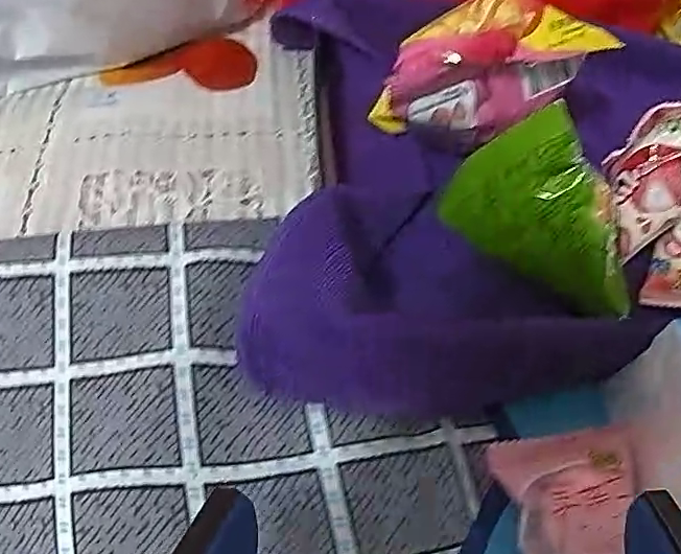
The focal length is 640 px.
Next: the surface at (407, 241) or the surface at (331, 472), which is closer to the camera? the surface at (331, 472)
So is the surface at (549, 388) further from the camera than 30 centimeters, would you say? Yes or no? no
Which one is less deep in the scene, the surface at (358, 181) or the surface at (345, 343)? the surface at (345, 343)
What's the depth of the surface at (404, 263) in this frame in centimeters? 24.3 centimeters
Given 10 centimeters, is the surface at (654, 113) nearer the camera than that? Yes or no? no
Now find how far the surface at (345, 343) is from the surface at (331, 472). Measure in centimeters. 4.2 centimeters
